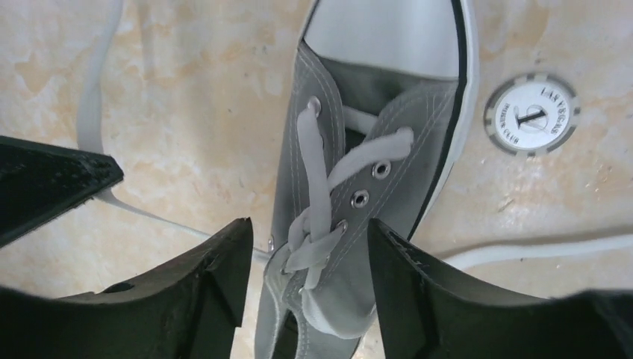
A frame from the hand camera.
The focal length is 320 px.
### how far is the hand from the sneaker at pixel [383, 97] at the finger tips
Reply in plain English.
The fingertips are 66 mm from the sneaker.

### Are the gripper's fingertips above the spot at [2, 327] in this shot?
Yes.

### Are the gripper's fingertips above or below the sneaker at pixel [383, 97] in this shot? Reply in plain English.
The gripper's fingertips appear below the sneaker at pixel [383, 97] in the shot.

